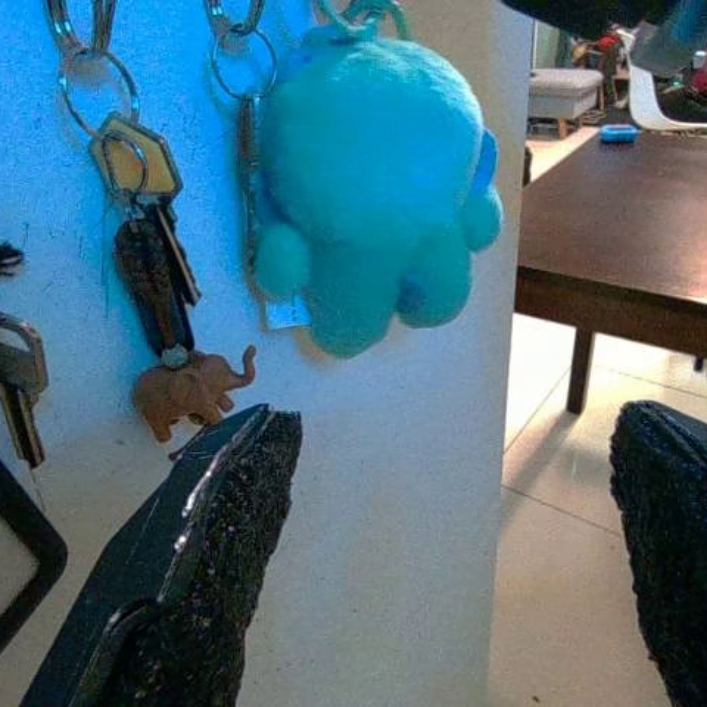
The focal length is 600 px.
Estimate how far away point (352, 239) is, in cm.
17.6
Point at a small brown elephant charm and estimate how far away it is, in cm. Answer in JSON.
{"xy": [193, 389], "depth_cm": 15.9}
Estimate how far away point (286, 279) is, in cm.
18.1
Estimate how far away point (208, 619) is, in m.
0.073
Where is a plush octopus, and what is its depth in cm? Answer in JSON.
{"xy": [370, 193], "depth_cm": 16.8}
